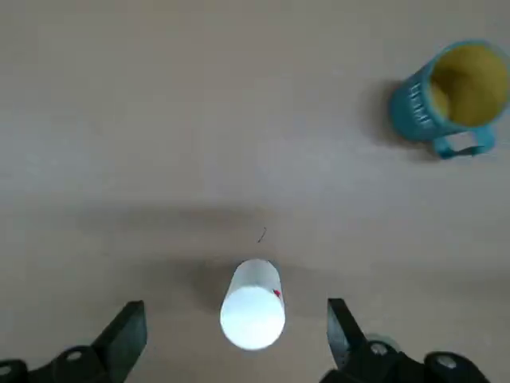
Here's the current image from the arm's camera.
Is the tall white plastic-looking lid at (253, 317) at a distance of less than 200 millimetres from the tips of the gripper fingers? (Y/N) Y
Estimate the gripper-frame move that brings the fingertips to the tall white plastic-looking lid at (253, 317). 5 millimetres right, 70 millimetres down, 111 millimetres forward
